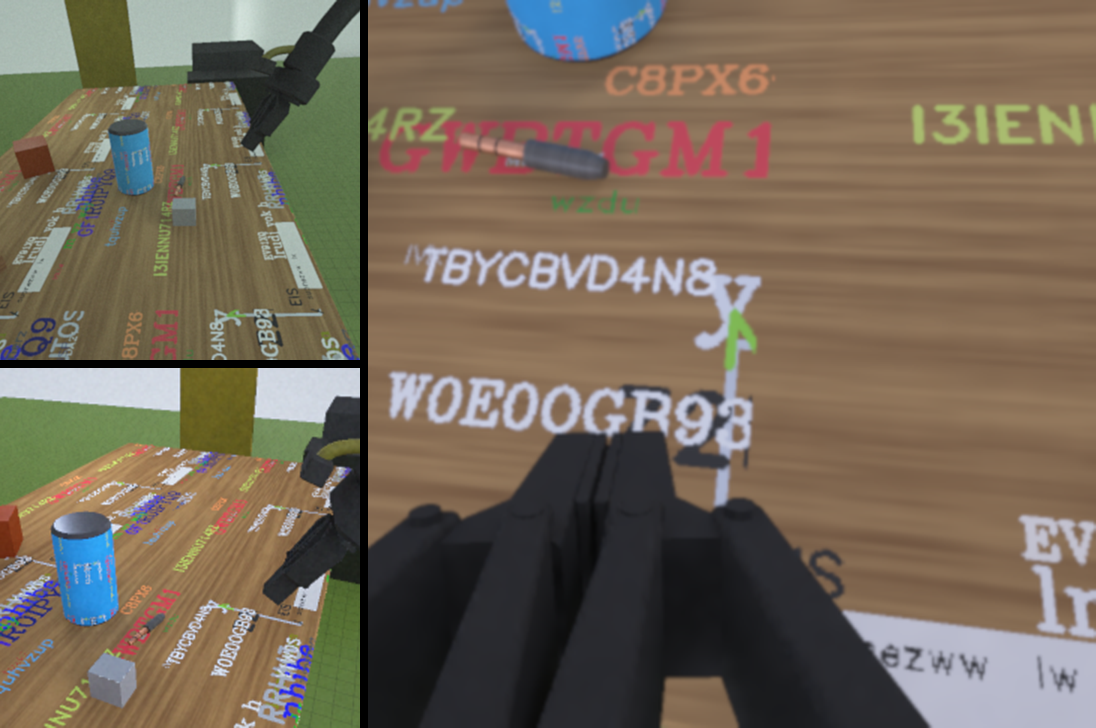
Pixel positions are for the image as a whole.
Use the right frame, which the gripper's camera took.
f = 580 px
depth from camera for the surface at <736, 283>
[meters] 0.199 m
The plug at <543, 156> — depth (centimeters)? 20.9 cm
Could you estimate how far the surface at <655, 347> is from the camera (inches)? 7.5 in
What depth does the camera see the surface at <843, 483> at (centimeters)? 17.4 cm
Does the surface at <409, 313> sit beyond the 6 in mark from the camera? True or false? True
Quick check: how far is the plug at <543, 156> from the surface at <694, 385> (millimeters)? 104 mm
